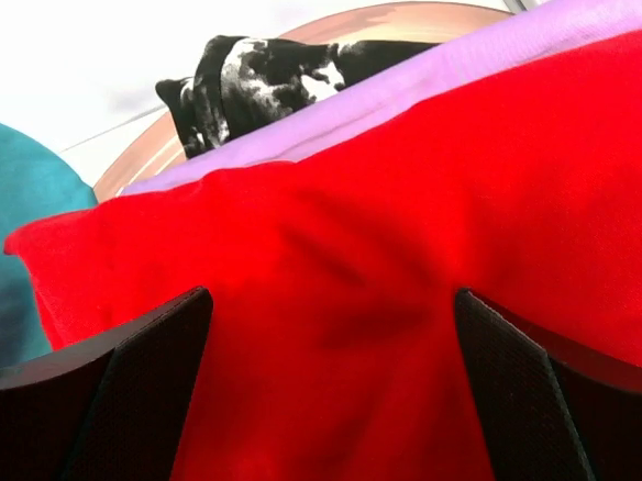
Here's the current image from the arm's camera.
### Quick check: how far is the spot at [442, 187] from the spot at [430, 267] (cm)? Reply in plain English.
approx 2.6 cm

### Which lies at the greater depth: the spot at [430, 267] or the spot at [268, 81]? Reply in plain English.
The spot at [268, 81].

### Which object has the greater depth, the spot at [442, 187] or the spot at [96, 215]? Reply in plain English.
The spot at [96, 215].

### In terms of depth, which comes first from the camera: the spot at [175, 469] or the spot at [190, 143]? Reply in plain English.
The spot at [175, 469] is closest.

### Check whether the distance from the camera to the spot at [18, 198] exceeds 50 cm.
No.

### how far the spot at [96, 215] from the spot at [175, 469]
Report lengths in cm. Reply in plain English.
Around 11.0 cm.

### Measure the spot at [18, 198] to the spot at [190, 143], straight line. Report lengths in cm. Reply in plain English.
10.3 cm or so.

